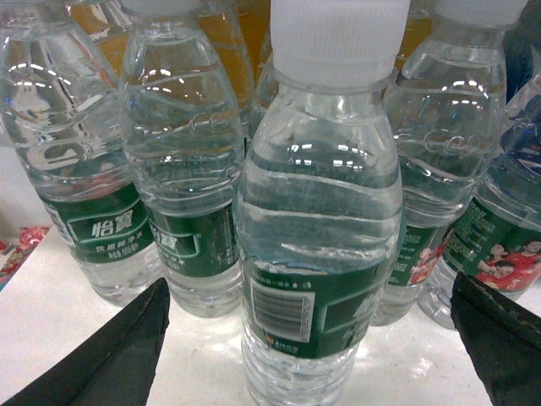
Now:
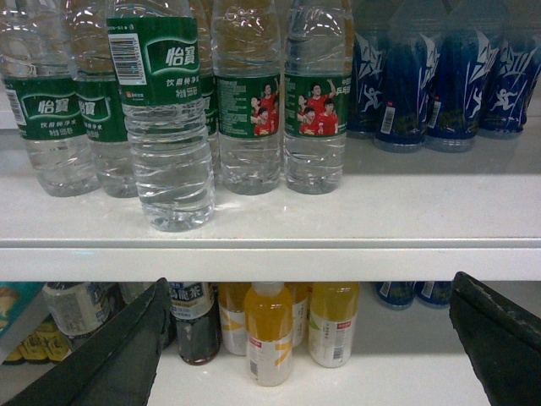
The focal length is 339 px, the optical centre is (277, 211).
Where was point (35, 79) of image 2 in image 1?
[87, 200]
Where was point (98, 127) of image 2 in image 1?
[179, 261]
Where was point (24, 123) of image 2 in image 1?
[72, 244]
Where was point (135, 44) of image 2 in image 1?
[307, 304]
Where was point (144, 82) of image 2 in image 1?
[305, 339]
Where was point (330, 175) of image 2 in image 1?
hidden
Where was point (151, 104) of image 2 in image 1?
[306, 357]
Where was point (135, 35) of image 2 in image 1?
[311, 294]
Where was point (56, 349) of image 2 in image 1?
hidden
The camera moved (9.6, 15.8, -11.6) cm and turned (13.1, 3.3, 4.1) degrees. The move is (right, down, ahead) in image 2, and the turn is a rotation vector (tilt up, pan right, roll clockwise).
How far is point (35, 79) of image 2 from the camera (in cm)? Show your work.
In image 1: (87, 200)
Lens distortion: small
Corrected for the turn = (87, 200) rotated by (-13.1, -3.3, -4.1) degrees = (58, 295)
Shift in y = 295 - 79 = 216 px
Pixels from centre = 295 - 211 = 84 px
Depth = (focal length × move down - pixels from centre × move ahead) / shift = (339 × 15.8 - 84 × (-11.6)) / 216 = (5356.2 - (-974.4)) / 216 = 6330.6 / 216 = 29.3 cm
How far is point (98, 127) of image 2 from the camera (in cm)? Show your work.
In image 1: (179, 261)
Lens distortion: small
Corrected for the turn = (179, 261) rotated by (-13.1, -3.3, -4.1) degrees = (157, 355)
Shift in y = 355 - 127 = 228 px
Pixels from centre = 355 - 211 = 144 px
Depth = (focal length × move down - pixels from centre × move ahead) / shift = (339 × 15.8 - 144 × (-11.6)) / 228 = (5356.2 - (-1670.4)) / 228 = 7026.6 / 228 = 30.8 cm
